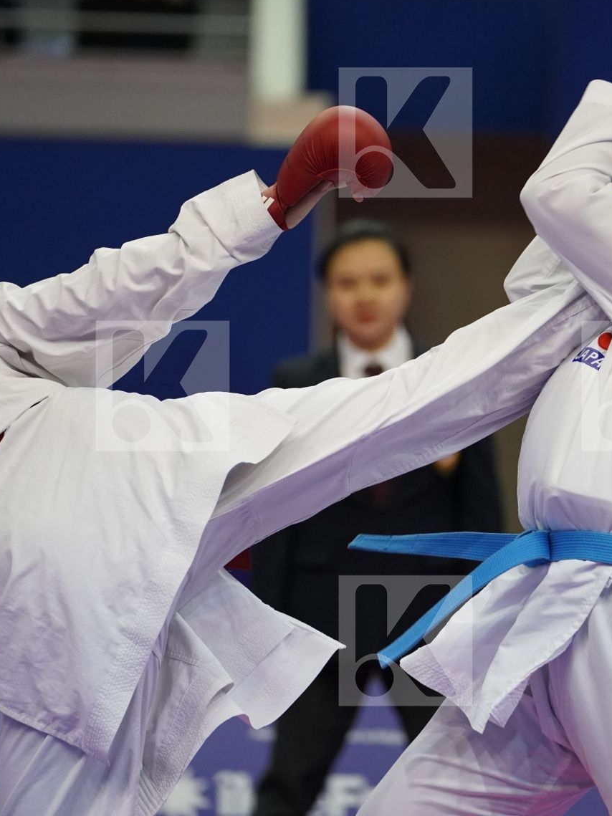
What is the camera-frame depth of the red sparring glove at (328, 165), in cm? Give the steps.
Edges: (267, 209), (392, 153)
True size parallel to the image plane ≈ 18.7 cm
Size in the image = √((392 − 267)² + (209 − 153)²) = 137 px
Focal length ≈ 6240 px
Depth = focal length × true size / size in the image = 6240 × 18.7 / 137 = 851.7 cm
